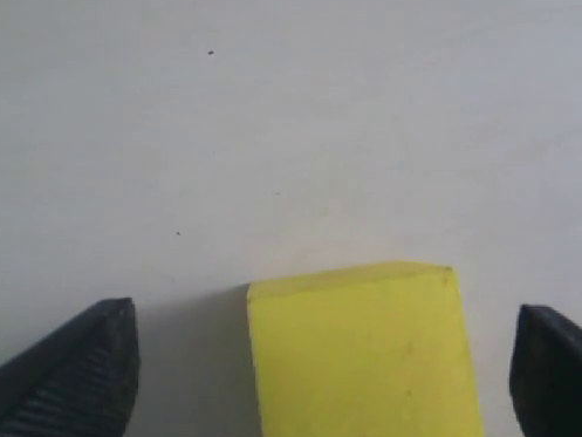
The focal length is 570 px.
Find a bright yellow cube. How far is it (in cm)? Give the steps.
Position in the image: (364, 363)
Opposite edges: (260, 401), (472, 369)
Size in pixels = √((472 − 260)² + (401 − 369)²) = 214 px
Actual size ≈ 6.0 cm
Depth = focal length × actual size / size in pixels = 570 × 6.0 / 214 = 16.0 cm
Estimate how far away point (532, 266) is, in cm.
23.0
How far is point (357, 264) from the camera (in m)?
0.222
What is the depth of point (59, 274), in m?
0.208
